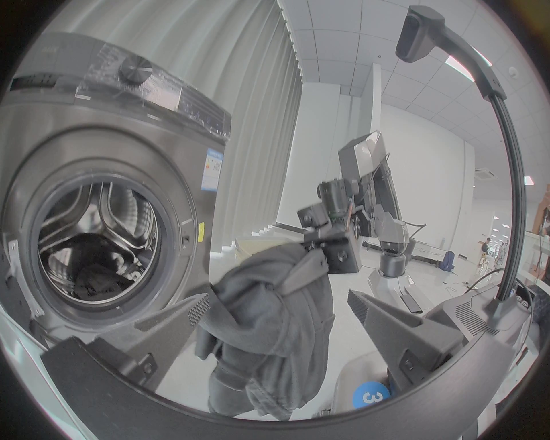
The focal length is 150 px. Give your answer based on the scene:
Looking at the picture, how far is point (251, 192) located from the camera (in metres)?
1.545

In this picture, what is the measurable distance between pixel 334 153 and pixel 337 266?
2681 mm

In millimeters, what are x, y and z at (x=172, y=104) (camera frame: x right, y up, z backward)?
(-194, 220, -203)

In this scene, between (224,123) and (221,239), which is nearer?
(224,123)

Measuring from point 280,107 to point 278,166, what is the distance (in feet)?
2.652

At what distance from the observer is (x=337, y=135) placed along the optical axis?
2.269m

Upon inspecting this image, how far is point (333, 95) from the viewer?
2.133m

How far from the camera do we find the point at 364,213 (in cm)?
24.9

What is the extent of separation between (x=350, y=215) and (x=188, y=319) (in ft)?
0.778

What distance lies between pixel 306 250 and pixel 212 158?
33.8 cm

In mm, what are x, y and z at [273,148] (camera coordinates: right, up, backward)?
(-14, 898, -1765)

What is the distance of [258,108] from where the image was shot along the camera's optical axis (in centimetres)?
117.4

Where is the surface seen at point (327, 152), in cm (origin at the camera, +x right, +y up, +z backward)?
(91.1, 117.1, -237.2)

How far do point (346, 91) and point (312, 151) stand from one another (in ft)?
4.936

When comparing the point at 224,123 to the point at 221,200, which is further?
the point at 221,200

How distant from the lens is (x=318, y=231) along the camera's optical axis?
0.185 metres

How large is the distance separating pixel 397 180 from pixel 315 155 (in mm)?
1562

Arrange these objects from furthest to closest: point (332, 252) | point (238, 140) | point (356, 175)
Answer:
point (238, 140)
point (356, 175)
point (332, 252)

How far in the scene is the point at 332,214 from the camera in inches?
9.19

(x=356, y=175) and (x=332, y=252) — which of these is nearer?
(x=332, y=252)

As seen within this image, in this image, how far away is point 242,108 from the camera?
0.990 m

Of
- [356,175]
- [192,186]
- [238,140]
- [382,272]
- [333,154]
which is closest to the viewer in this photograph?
[356,175]

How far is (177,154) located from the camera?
0.265 meters
